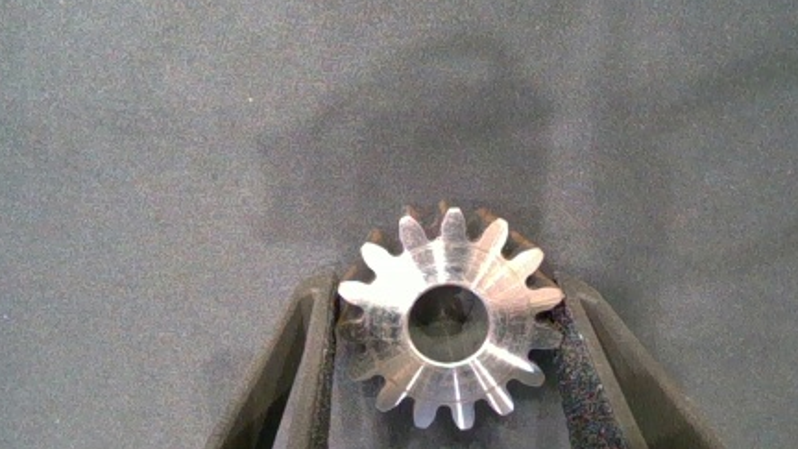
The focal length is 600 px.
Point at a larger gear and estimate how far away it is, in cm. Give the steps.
Pixel: (451, 331)
Endpoints: (440, 226), (471, 425)
Size in the image = sqrt((471 - 440)**2 + (425 - 226)**2) = 201 px
Physical size ~ 4.0 cm
Distance = focal length * physical size / size in the image = 600 * 4.0 / 201 = 11.9 cm
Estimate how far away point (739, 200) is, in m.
0.130
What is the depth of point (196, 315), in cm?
14.0
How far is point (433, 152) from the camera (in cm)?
12.9
